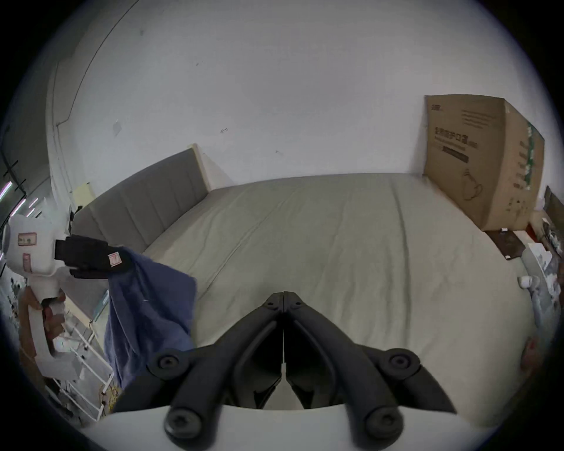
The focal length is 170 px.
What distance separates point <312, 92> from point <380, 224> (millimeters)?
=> about 751 mm
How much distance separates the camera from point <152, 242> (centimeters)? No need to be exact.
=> about 70 cm
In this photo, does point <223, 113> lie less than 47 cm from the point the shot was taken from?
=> no
